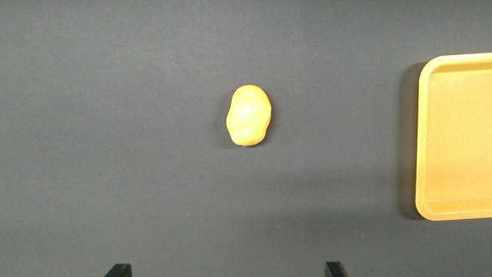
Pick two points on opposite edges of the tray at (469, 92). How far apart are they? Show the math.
True size ≈ 26.0 cm
Edges: (467, 54), (467, 217)
Size in pixels = 217 - 54 = 163 px
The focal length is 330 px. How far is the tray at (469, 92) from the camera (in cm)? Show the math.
Depth = focal length · true size / size in pixels = 330 · 26.0 / 163 = 52.6 cm
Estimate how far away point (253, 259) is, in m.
0.583
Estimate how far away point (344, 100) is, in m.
0.531
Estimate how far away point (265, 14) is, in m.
0.509
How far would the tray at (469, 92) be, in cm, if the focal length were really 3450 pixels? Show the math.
Depth = focal length · true size / size in pixels = 3450 · 26.0 / 163 = 550.3 cm
